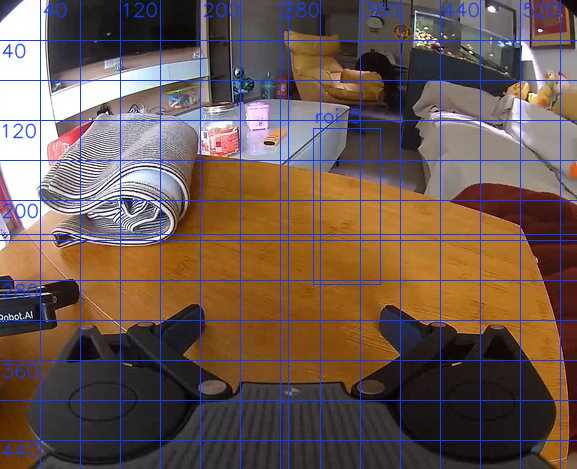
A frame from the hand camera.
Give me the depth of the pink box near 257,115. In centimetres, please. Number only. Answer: 84.8
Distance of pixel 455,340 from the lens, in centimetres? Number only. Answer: 7.7
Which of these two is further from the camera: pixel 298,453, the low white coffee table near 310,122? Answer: low white coffee table near 310,122
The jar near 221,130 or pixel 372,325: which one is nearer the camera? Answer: pixel 372,325
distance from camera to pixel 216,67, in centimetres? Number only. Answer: 241.3
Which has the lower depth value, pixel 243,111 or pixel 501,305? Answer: pixel 501,305
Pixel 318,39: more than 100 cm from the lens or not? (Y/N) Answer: Y
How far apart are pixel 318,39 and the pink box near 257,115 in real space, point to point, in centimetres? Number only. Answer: 200.4
